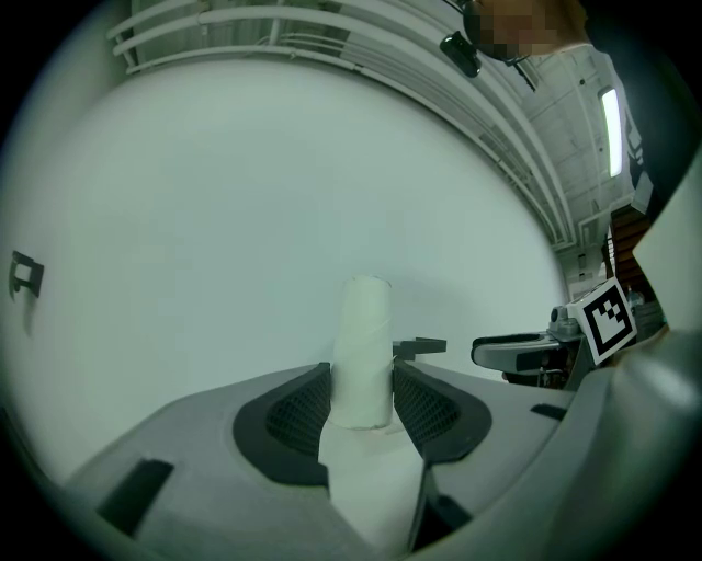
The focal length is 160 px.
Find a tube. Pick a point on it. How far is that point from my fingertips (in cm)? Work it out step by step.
Where the fingertips would meet: at (366, 356), depth ≈ 11.0 cm
Tube: at (361, 354), depth ≈ 9.7 cm
Ahead = object depth - fingertip depth = 9.7 - 11.0 = -1.3 cm
Right of the fingertips ≈ -0.4 cm
Down from the fingertips ≈ -0.8 cm
Distance = √(ahead² + right² + down²) = √((-1.3)² + (-0.4)² + (-0.8)²) = 1.6 cm
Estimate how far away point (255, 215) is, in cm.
29.2
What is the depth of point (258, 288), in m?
0.266
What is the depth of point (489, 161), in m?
1.148
